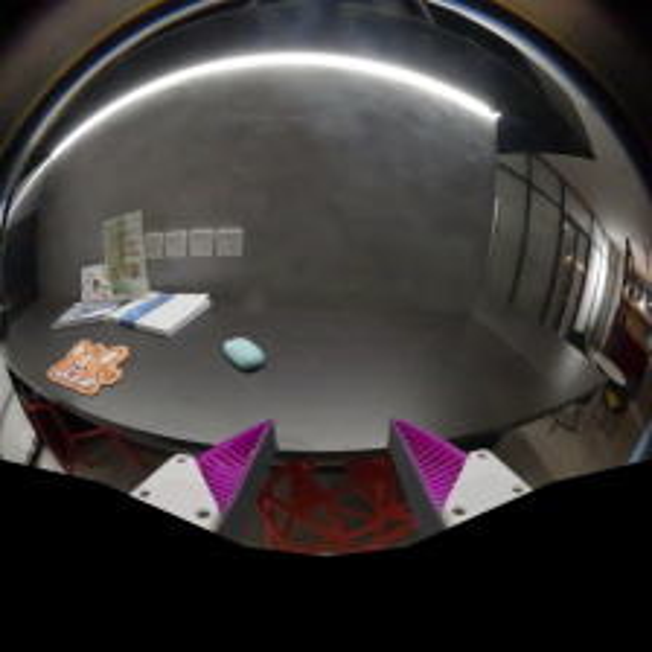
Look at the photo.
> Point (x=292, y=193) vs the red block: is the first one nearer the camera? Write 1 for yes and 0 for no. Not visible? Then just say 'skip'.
skip
> For the log: distance between the upright booklet at (x=123, y=251) and point (x=333, y=277)? Not visible? Then just say 'skip'.
76.9 cm
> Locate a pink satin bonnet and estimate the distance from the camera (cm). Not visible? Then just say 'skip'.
skip
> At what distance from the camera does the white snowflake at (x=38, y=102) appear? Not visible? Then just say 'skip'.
skip
> The dark grey table at (x=350, y=365) is how far from the camera? Not visible? Then just say 'skip'.
53.7 cm
> does the small pale teal mouse sit closer to the lens than point (x=266, y=117) does
Write 1 for yes and 0 for no. Not visible? Then just say 'skip'.
1
> From the camera's viewpoint, is point (x=516, y=237) closer in than point (x=376, y=440)? Write 1 for yes and 0 for no.
0
